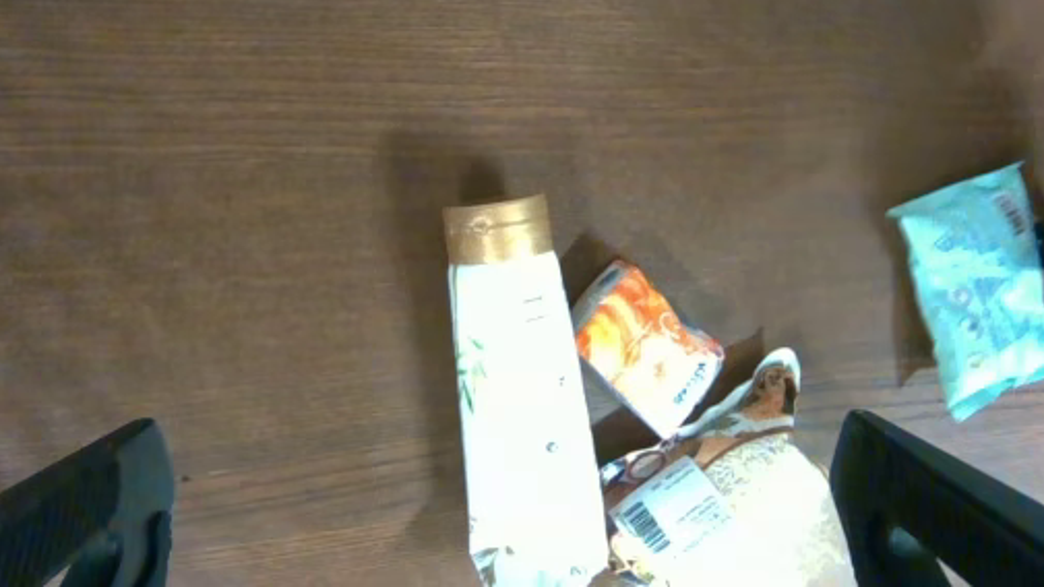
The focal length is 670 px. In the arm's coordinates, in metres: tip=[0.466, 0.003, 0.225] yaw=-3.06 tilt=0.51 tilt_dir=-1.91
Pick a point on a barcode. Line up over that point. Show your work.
Barcode: pixel (639, 517)
Going straight down, the gripper lands at: (396, 285)
Offset right in the picture ≈ 0.115 m
Offset up in the picture ≈ -0.111 m
Picture right, in the arm's axes = (cos(yaw), sin(yaw)) = (cos(-3.06), sin(-3.06)) = (-0.997, -0.082)
Picture up, in the arm's axes = (-sin(yaw), cos(yaw)) = (0.082, -0.997)
Move = offset right × picture right + offset up × picture up = 0.115 × (-0.997, -0.082) + (-0.111) × (0.082, -0.997) = (-0.124, 0.101) m
Goal = tip + move = (0.466, 0.003) + (-0.124, 0.101) = (0.342, 0.104) m
Length of the move = √((-0.124)² + 0.101²) = 0.160 m
Already lined up (within 0.02 m)? 0.160 ≥ 0.02, so no
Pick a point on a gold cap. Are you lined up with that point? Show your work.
Gold cap: pixel (497, 232)
Going straight down, the gripper lands at: (396, 285)
Offset right in the picture ≈ 0.040 m
Offset up in the picture ≈ 0.027 m
Picture right, in the arm's axes = (cos(yaw), sin(yaw)) = (cos(-3.06), sin(-3.06)) = (-0.997, -0.082)
Picture up, in the arm's axes = (-sin(yaw), cos(yaw)) = (0.082, -0.997)
Move = offset right × picture right + offset up × picture up = 0.040 × (-0.997, -0.082) + 0.027 × (0.082, -0.997) = (-0.038, -0.030) m
Goal = tip + move = (0.466, 0.003) + (-0.038, -0.030) = (0.428, -0.027) m
Length of the move = √((-0.038)² + (-0.030)²) = 0.048 m
Lined up (within 0.02 m)? 0.048 ≥ 0.02, so no
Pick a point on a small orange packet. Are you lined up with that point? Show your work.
Small orange packet: pixel (658, 360)
Going straight down, the gripper lands at: (396, 285)
Offset right in the picture ≈ 0.125 m
Offset up in the picture ≈ -0.035 m
Picture right, in the arm's axes = (cos(yaw), sin(yaw)) = (cos(-3.06), sin(-3.06)) = (-0.997, -0.082)
Picture up, in the arm's axes = (-sin(yaw), cos(yaw)) = (0.082, -0.997)
Move = offset right × picture right + offset up × picture up = 0.125 × (-0.997, -0.082) + (-0.035) × (0.082, -0.997) = (-0.127, 0.025) m
Goal = tip + move = (0.466, 0.003) + (-0.127, 0.025) = (0.339, 0.028) m
Length of the move = √((-0.127)² + 0.025²) = 0.129 m
Lined up (within 0.02 m)? 0.129 ≥ 0.02, so no
